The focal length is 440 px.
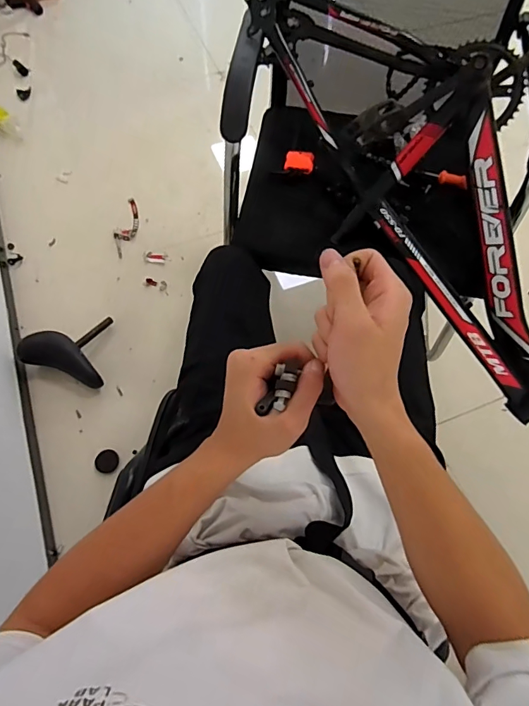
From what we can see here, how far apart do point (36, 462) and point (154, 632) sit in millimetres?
852

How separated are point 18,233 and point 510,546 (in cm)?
160.4

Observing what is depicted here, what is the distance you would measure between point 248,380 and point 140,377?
874 millimetres

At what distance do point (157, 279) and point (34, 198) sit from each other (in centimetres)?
52.9

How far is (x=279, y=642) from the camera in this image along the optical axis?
1.051 feet

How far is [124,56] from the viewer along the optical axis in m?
1.77

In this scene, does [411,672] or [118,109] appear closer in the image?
[411,672]

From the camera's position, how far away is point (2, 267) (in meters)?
1.27

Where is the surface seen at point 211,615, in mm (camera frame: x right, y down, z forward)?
(-40, 195, 328)

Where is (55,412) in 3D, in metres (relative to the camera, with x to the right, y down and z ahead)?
(-0.517, 0.148, 1.085)

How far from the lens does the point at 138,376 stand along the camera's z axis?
1156 mm

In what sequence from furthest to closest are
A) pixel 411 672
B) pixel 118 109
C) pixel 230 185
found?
pixel 118 109 → pixel 230 185 → pixel 411 672

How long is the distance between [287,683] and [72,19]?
2.43m

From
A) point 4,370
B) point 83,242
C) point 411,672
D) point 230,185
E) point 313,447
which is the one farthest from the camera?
point 83,242

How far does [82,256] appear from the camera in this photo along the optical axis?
51.79 inches

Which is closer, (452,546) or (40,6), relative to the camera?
(452,546)

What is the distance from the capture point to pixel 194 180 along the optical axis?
1456 millimetres

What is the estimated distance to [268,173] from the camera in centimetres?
86.0

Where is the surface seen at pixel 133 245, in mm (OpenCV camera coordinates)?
(-401, -330, 1340)

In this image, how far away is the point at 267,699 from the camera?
0.28 meters

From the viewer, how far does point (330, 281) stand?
11.70 inches

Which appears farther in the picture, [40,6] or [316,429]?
[40,6]

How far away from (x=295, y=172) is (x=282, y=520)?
673 millimetres
